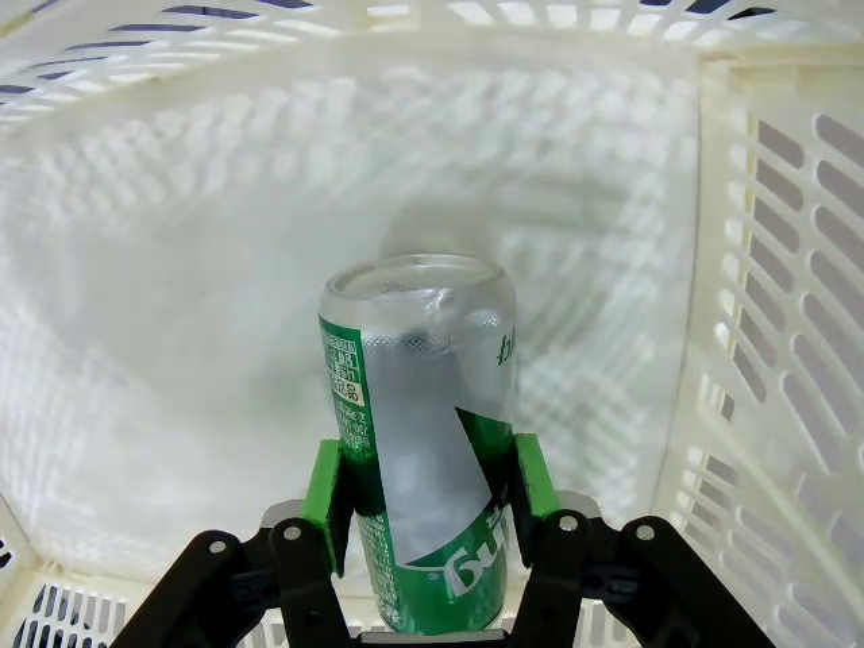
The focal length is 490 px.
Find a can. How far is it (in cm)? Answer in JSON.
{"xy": [419, 327], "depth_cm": 11.2}
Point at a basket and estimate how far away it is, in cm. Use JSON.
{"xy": [652, 158], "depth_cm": 14.0}
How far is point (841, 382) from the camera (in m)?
0.09
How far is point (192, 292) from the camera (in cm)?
15.3
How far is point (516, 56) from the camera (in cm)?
12.6
